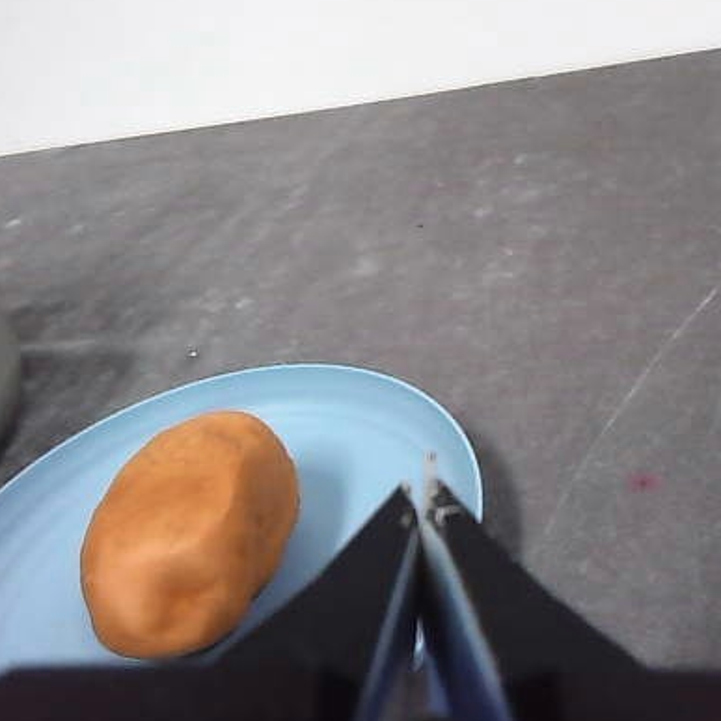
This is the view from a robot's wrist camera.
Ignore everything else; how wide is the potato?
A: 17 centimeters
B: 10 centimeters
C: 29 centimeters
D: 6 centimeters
D

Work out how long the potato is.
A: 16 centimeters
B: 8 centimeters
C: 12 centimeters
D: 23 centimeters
B

